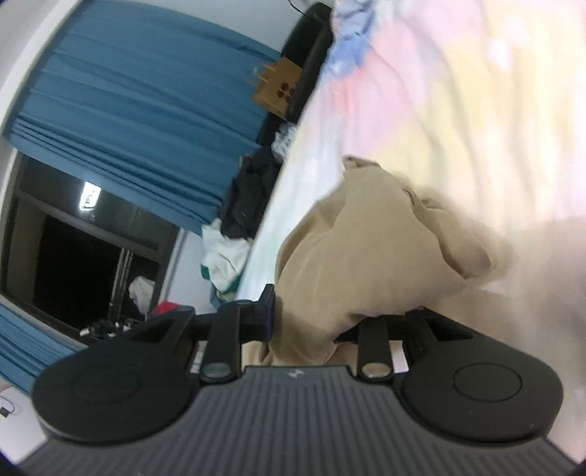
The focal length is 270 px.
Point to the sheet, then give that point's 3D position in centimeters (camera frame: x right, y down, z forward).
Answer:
(457,92), at (14.5, -12.7, 19.5)

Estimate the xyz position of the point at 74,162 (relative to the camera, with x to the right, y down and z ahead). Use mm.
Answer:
(-1338, -409, 1188)

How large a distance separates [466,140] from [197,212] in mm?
1530

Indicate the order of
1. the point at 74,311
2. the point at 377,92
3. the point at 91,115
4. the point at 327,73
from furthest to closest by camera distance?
1. the point at 74,311
2. the point at 91,115
3. the point at 327,73
4. the point at 377,92

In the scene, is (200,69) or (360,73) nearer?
(360,73)

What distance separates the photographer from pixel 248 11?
4.011 feet

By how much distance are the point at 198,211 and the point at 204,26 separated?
48.92 inches

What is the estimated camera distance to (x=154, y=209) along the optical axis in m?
1.440

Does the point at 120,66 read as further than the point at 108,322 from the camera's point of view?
Yes

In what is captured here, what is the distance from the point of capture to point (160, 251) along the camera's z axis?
1.691 m

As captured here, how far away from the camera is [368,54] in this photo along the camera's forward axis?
39.8cm

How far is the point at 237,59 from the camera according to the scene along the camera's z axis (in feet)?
4.916

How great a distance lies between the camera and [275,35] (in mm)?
1427

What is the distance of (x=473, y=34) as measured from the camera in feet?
0.596

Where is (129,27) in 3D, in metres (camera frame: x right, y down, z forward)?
(-1.132, -1.360, 1.165)

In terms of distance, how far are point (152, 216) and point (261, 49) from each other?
133.8 cm

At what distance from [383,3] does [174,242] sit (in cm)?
164.8

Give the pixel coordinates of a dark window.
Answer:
(73,264)

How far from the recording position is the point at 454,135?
0.625ft
